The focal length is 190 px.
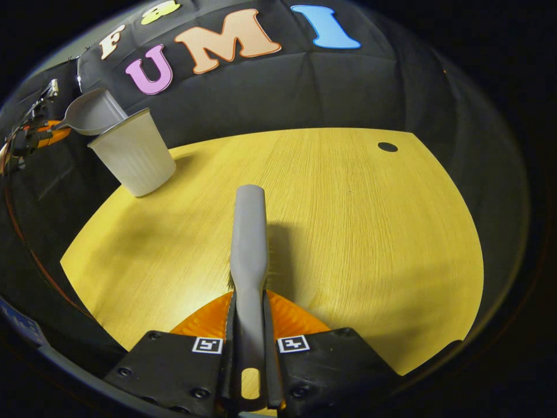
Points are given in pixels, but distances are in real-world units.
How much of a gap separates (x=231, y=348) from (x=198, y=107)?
73.3cm

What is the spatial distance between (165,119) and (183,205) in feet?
1.840

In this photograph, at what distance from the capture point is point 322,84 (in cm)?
42.4

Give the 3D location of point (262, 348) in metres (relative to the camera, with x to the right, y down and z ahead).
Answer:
(-0.004, 0.090, 0.078)

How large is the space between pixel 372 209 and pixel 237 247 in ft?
0.646

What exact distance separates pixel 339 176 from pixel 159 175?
41.1 centimetres

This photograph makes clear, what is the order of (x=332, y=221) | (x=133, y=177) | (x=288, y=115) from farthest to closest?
1. (x=288, y=115)
2. (x=133, y=177)
3. (x=332, y=221)

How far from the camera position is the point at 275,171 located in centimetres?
35.1

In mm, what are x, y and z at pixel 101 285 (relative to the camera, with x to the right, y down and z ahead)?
(-305, 160, 185)

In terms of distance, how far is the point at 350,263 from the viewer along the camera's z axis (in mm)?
187

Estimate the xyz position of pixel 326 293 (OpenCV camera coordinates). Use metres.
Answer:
(0.052, 0.095, 0.166)

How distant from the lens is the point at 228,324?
0.279 ft

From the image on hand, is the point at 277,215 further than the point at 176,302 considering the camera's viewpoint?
Yes

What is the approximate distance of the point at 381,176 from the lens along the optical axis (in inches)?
11.44

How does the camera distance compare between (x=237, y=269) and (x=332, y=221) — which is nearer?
(x=237, y=269)

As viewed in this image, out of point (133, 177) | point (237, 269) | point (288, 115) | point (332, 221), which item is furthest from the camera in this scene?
point (288, 115)

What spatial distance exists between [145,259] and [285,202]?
0.794 ft

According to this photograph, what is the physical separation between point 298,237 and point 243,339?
158 mm

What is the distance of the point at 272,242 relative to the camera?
0.227 meters

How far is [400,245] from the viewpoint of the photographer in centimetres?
18.9

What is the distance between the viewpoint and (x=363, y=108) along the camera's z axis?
0.454 meters

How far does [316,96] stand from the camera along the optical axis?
46.3 cm

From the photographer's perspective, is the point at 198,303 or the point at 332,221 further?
the point at 332,221
